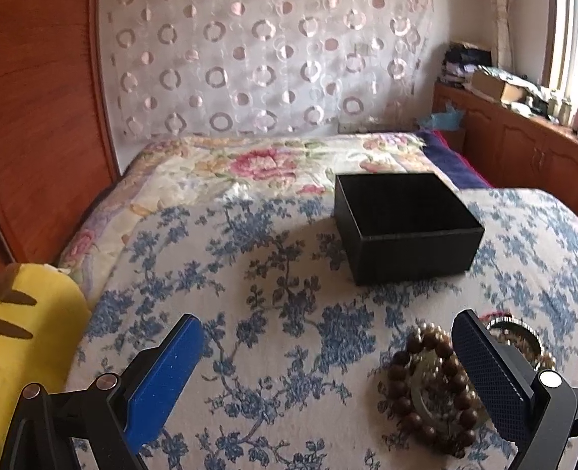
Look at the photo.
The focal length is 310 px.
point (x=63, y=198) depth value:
82.2 cm
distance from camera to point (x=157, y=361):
8.2 cm
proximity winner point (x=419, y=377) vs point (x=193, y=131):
Point (x=419, y=377)
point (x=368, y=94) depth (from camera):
200.1 cm
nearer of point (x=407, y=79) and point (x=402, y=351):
Point (x=402, y=351)
